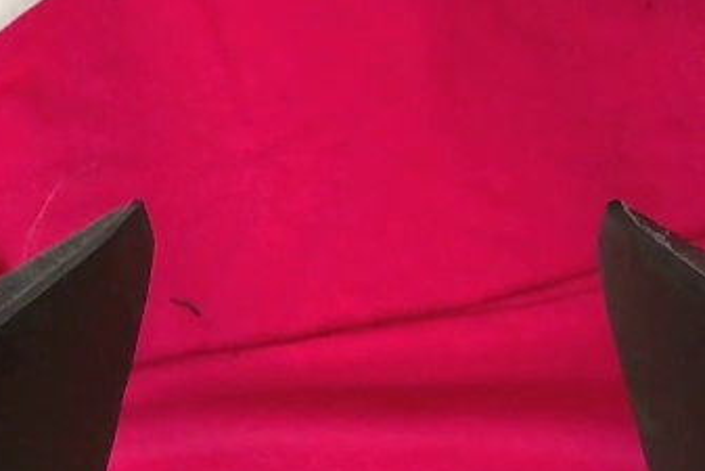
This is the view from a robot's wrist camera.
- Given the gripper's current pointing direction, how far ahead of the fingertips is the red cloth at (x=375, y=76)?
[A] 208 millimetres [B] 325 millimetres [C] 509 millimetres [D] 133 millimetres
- [D] 133 millimetres
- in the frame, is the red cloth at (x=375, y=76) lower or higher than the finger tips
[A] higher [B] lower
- [A] higher
